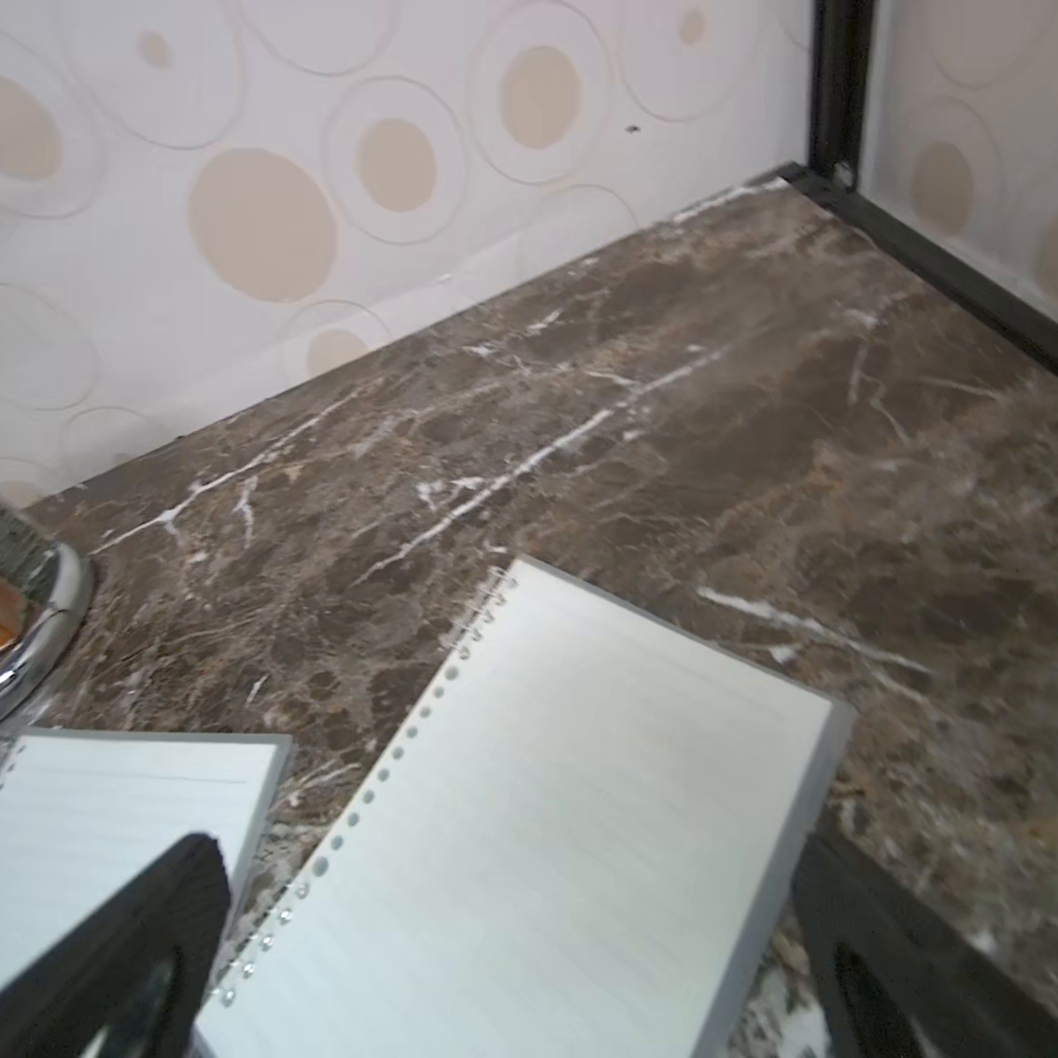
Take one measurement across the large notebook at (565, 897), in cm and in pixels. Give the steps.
True size: about 15.4 cm
Edge pixels: (353, 798), (749, 984)
Size in pixels = sqrt((749 - 353)^2 + (984 - 798)^2) = 438 px
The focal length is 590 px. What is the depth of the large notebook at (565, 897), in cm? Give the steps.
Distance from the camera = focal length * true size / size in pixels = 590 * 15.4 / 438 = 20.7 cm
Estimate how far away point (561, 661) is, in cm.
25.1
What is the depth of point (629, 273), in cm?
42.4
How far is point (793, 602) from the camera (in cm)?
23.9
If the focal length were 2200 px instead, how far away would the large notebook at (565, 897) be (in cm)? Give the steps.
Distance from the camera = focal length * true size / size in pixels = 2200 * 15.4 / 438 = 77.4 cm
